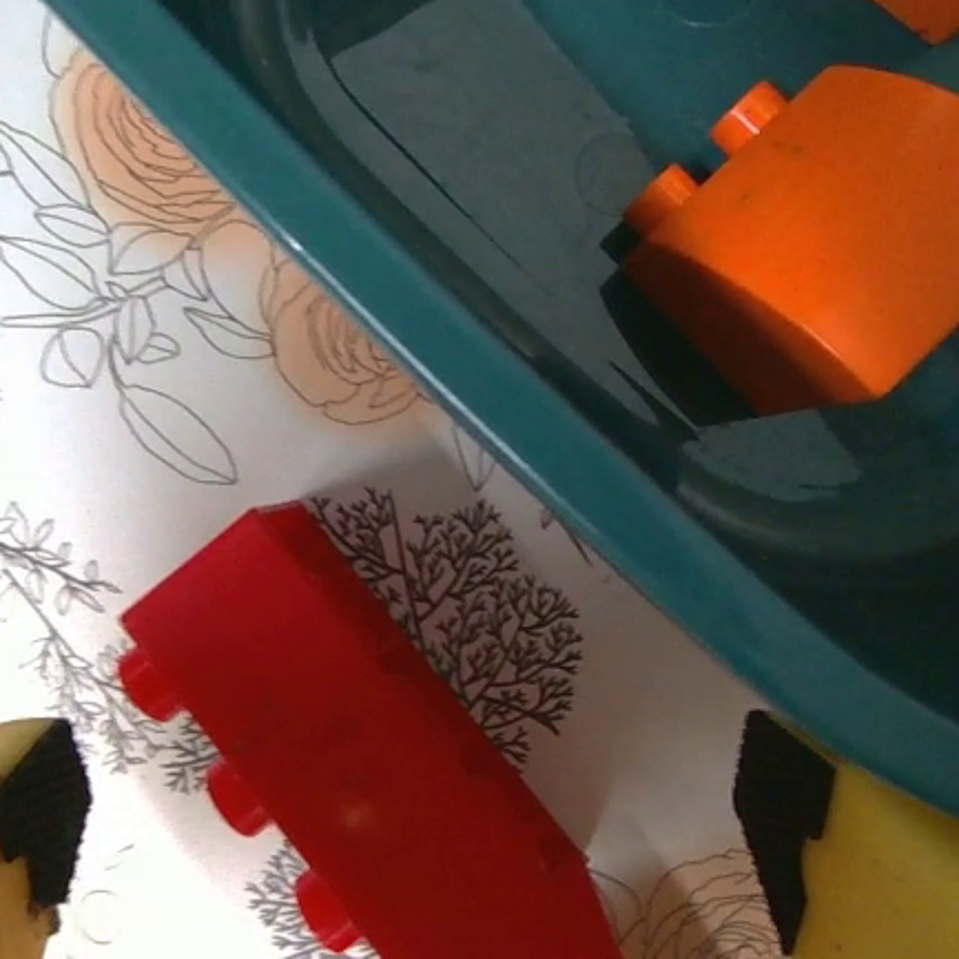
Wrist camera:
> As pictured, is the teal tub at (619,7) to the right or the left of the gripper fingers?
Right
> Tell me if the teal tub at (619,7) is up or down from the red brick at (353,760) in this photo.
Up
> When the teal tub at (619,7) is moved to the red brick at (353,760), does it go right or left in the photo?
Left
